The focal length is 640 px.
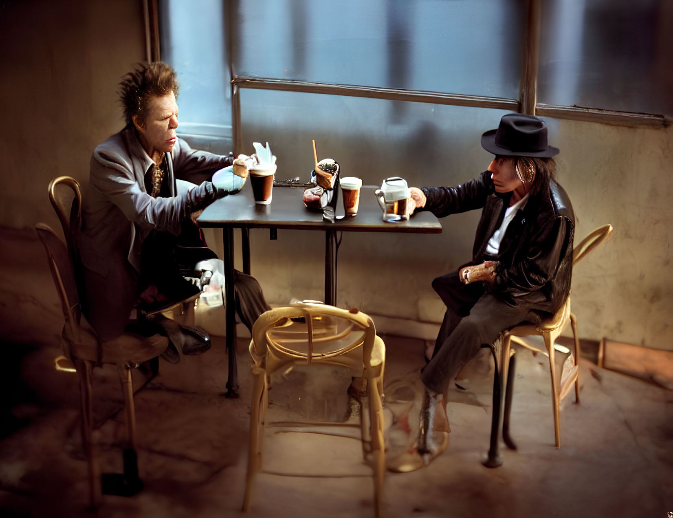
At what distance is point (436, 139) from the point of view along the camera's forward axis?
320 cm

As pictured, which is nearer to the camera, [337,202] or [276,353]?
[276,353]

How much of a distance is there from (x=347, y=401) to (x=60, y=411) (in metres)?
1.34

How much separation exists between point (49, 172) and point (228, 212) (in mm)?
1143

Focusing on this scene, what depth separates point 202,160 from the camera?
310 cm

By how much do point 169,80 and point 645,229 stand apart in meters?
2.33

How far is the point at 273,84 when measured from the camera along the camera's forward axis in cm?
316

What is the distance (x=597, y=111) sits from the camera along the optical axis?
2988mm

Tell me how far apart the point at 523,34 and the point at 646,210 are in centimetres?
102

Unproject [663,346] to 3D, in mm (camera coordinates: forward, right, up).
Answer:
(3268, 1661, -442)

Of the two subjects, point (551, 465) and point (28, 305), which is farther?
point (28, 305)

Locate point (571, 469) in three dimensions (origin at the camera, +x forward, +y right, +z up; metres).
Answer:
(2.69, 0.98, -0.88)

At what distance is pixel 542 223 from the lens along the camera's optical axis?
8.41ft

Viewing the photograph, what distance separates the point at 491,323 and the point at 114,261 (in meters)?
1.66

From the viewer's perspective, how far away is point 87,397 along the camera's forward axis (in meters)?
2.96

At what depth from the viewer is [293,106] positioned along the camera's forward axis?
3201mm

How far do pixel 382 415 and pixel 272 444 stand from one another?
586 mm

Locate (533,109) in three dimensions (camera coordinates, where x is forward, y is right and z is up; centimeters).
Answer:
(302, 92, 70)

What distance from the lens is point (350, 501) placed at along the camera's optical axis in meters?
2.58

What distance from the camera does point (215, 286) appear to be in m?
3.33
